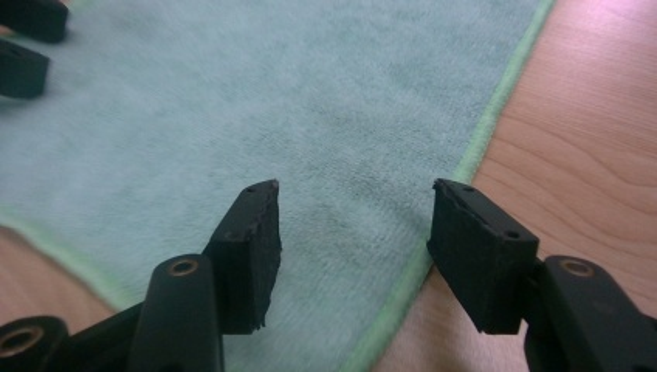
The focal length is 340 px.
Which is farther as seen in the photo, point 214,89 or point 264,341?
point 214,89

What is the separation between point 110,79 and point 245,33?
0.07m

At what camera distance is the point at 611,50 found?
156mm

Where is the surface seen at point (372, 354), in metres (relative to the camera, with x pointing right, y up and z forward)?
(0.013, -0.048, 0.096)

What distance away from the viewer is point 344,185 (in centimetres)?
10.9

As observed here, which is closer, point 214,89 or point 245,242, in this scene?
point 245,242

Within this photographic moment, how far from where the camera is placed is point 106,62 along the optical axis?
17.7cm

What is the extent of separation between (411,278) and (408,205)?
21 mm

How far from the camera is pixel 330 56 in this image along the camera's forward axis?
0.543 feet

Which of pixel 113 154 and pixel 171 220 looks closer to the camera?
pixel 171 220

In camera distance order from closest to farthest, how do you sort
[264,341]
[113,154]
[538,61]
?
[264,341], [113,154], [538,61]

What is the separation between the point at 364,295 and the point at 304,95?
0.09m

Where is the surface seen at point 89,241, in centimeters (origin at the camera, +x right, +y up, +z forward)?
(-8.7, -2.0, 12.2)

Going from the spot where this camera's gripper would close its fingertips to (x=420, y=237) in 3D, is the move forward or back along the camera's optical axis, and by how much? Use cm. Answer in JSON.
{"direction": "back", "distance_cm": 1.8}

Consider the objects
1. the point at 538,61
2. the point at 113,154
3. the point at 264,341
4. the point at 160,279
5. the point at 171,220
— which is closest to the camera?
the point at 160,279

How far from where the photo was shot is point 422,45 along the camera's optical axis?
165 mm

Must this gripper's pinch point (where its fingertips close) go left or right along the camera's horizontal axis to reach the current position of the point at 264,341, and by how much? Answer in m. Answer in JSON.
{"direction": "left", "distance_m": 0.025}

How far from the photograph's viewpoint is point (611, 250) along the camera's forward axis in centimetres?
10.7

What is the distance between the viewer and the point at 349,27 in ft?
0.58

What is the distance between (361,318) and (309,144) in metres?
0.06

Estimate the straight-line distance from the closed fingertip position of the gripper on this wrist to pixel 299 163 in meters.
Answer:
0.03

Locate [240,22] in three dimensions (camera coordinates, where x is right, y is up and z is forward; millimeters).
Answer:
(-48, 91, 187)

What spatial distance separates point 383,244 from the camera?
95 millimetres

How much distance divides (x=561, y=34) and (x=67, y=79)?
249 millimetres

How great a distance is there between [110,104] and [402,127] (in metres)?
0.14

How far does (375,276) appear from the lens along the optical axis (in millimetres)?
91

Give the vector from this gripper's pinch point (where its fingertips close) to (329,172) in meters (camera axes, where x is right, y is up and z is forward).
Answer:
(-0.008, 0.011, 0.002)
